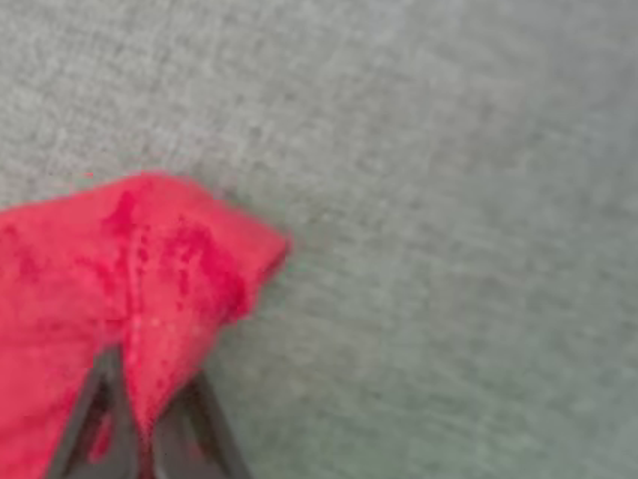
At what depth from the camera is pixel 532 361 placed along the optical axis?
0.334 feet

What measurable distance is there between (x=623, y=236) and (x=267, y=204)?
0.04 meters

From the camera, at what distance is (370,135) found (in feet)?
0.34

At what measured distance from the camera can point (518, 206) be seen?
4.12 inches

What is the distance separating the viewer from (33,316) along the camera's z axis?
9.4 cm

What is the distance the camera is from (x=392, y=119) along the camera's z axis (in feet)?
0.34

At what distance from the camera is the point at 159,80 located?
0.10 metres

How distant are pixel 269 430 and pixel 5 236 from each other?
1.77 inches

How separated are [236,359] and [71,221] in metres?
0.03

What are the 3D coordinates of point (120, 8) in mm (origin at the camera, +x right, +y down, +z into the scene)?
(-28, -33, 105)

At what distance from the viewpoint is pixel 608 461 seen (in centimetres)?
10.1

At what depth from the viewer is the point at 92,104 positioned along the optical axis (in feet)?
0.34

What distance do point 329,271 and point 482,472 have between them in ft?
0.11

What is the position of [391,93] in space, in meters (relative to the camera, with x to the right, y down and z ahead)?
(0.009, -0.019, 0.106)

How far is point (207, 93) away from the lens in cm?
10.4

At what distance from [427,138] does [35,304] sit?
5.7cm

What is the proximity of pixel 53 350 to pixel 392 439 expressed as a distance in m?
0.05

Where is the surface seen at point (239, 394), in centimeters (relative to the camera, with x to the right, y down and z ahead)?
(-1.0, 2.1, 9.8)
